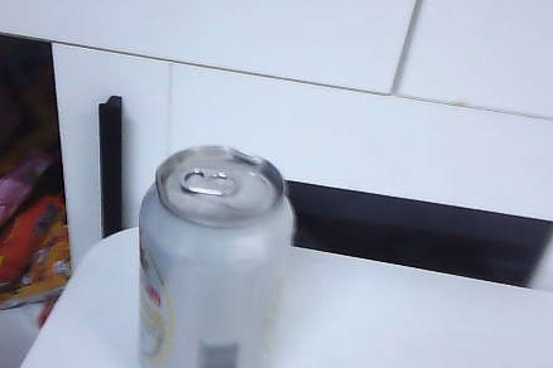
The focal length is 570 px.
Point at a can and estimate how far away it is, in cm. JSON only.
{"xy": [215, 221], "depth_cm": 21.4}
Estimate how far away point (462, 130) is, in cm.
33.4
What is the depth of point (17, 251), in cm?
62.2
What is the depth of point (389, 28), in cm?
30.6
